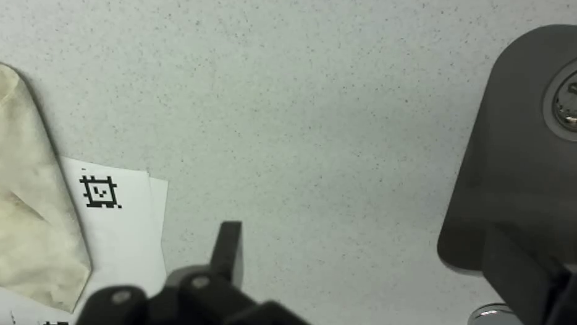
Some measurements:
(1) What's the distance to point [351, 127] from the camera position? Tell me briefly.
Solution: The distance between the lens and point [351, 127] is 42.2 centimetres.
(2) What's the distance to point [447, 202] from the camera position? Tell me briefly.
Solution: The distance between the lens and point [447, 202] is 46.1 centimetres.
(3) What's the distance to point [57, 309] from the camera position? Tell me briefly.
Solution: The distance between the lens and point [57, 309] is 56.6 centimetres.
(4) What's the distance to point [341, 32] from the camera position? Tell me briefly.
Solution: The distance between the lens and point [341, 32] is 37.8 centimetres.
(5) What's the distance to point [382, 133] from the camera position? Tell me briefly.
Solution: The distance between the lens and point [382, 133] is 42.4 centimetres.
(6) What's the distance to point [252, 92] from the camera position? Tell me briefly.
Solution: The distance between the lens and point [252, 92] is 40.9 centimetres.
